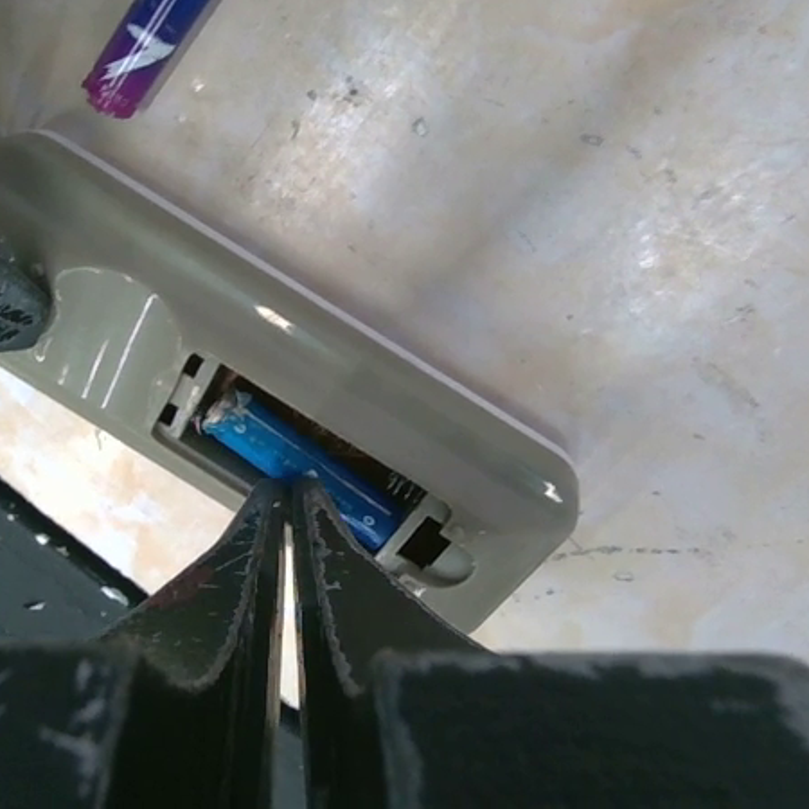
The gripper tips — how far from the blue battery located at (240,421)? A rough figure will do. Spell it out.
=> sixteen millimetres
